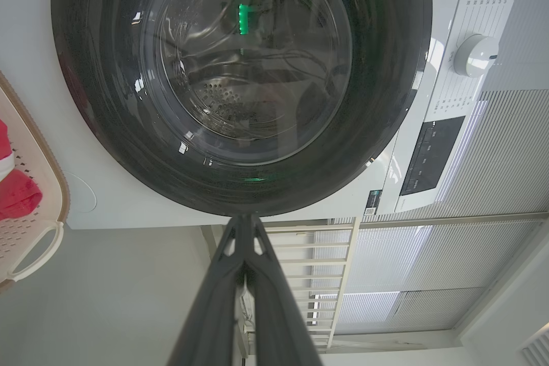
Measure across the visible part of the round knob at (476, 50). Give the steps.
True size ≈ 5.1 cm
Edge pixels: (470, 76), (480, 34)
Size in the image = √((480 − 470)² + (76 − 34)²) = 43 px
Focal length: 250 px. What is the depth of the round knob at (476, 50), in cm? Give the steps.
Depth = focal length × true size / size in the image = 250 × 5.1 / 43 = 29.7 cm
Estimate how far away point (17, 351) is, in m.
0.44
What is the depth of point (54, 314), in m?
0.54
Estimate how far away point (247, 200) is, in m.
0.45
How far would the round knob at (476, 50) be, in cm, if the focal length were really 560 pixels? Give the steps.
Depth = focal length × true size / size in the image = 560 × 5.1 / 43 = 66.4 cm
